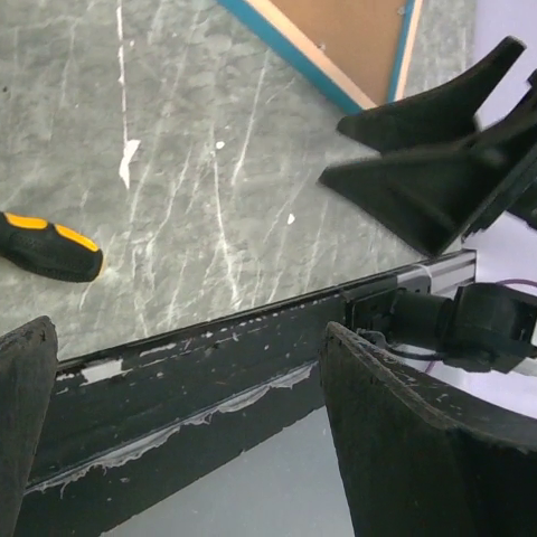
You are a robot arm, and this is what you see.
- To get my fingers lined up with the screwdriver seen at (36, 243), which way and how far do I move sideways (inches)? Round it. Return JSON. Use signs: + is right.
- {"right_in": -3}
